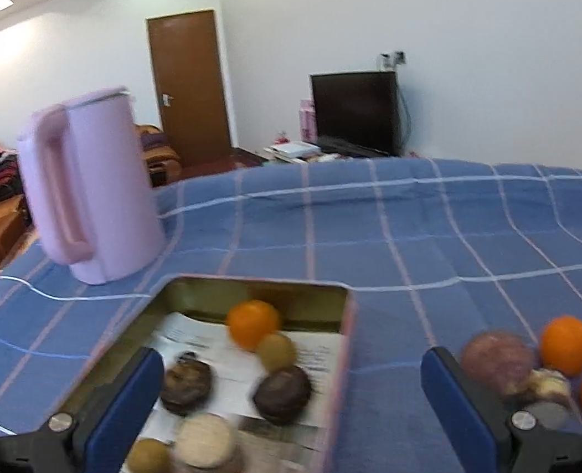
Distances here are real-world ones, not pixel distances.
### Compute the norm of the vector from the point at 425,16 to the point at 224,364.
about 168cm

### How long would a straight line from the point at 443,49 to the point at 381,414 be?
about 158cm

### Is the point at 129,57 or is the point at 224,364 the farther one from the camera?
the point at 129,57

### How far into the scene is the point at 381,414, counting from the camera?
about 18cm

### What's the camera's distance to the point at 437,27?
about 123cm

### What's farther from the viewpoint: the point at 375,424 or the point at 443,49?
the point at 443,49

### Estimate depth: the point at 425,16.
about 126cm

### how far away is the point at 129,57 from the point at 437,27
about 358cm

